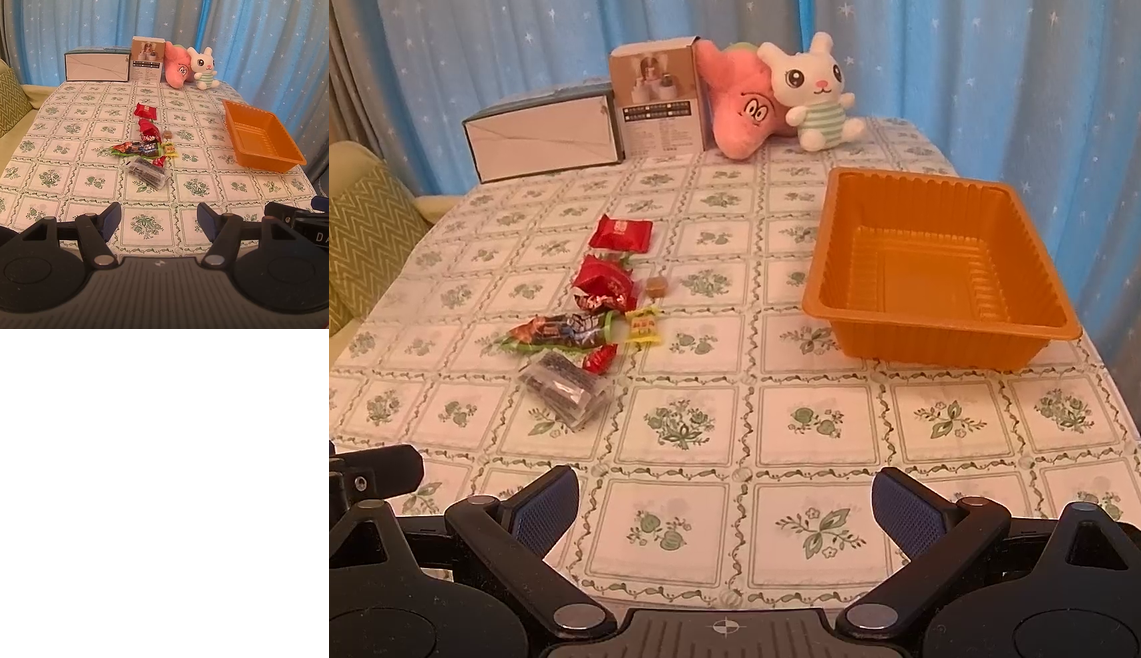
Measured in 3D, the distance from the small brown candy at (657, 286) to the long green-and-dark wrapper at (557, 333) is 0.109 m.
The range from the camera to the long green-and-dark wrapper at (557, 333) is 0.429 m.
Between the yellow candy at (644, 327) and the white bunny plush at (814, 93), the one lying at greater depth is the white bunny plush.
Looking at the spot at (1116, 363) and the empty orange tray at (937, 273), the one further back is the spot at (1116, 363).
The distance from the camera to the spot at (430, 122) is 1.220 m.
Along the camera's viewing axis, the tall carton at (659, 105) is 0.728 m out.
